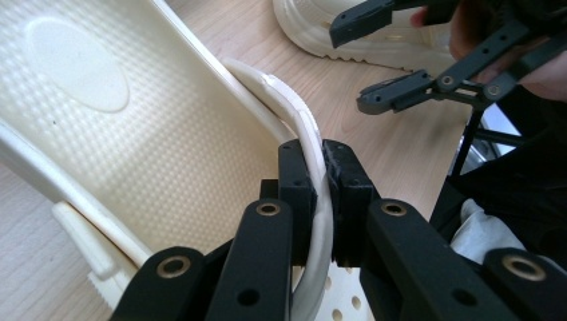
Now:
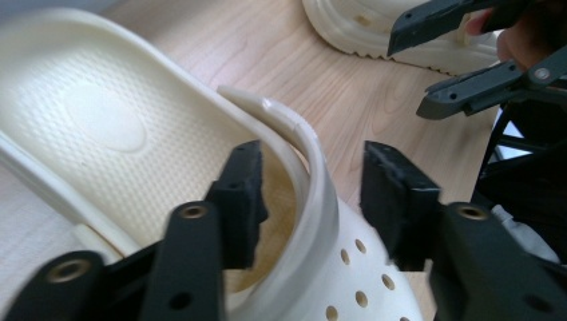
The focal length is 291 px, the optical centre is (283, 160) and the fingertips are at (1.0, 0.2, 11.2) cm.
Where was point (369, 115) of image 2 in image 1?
[339, 114]
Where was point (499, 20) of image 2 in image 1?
[435, 16]
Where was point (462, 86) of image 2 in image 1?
[385, 90]
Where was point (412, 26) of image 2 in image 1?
[346, 24]
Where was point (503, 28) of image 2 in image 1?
[441, 24]
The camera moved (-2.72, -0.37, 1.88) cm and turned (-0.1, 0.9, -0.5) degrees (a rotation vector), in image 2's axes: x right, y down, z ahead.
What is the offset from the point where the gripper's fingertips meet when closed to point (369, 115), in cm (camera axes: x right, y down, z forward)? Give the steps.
In image 1: (339, 114)
Lens distortion: small
With the camera's turn undone = (339, 114) rotated by (0.1, -0.9, 0.5) degrees = (335, 114)
Shift in x = 335 − 369 = -34 px
Pixels from centre = 335 − 283 = 52 px
Depth = (focal length × move right − pixels from centre × move ahead) ÷ shift = (291 × (-2.72) − 52 × 1.88) ÷ (-34) = (-791.52 − 97.76) ÷ (-34) = -889.28 ÷ (-34) = 26.2 cm
Right of the camera = (x − centre x) × depth ÷ focal length = (369 − 283) × 26.2 ÷ 291 = 7.7 cm
Down from the camera = (y − centre y) × depth ÷ focal length = (115 − 160) × 26.2 ÷ 291 = -4.1 cm
From the fingertips = (right, down, depth) − fingertips = (7.7, -4.1, 26.2) − (1.0, 0.2, 11.2) = (6.7, -4.3, 15.0) cm
Would the fingertips close on that exact spot? no
